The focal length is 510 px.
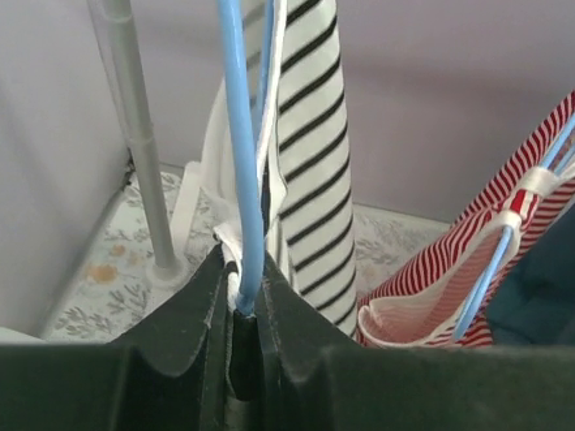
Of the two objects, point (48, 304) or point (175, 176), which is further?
point (175, 176)

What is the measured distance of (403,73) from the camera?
1.942ft

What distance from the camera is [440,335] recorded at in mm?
335

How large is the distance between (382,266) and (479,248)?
0.41 m

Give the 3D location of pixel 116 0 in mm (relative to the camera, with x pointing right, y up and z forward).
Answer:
(-118, 149, 339)

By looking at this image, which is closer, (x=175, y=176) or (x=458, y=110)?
(x=458, y=110)

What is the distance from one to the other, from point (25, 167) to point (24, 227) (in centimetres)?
7.3

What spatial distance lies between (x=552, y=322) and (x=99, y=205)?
2.010ft

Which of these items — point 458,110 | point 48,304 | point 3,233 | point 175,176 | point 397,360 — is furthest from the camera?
point 175,176

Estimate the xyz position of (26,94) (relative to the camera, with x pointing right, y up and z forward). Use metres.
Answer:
(-0.280, 0.130, 0.522)

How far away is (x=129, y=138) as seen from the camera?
45.0 centimetres

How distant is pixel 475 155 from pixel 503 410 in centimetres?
67.3

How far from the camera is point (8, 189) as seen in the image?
0.53 m

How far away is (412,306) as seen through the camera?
1.183 ft

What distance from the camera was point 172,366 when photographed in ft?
0.22

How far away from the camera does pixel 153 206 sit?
1.725 ft

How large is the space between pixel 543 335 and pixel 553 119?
25.0cm

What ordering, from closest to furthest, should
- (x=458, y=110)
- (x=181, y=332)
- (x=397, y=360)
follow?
(x=397, y=360)
(x=181, y=332)
(x=458, y=110)

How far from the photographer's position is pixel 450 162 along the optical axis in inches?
26.64

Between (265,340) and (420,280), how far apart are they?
0.30 m

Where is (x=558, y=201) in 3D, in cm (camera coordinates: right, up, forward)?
(16.3, 0.9, 32.0)

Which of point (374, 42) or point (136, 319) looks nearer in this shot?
point (374, 42)

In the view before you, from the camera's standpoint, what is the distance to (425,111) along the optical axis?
0.63 meters
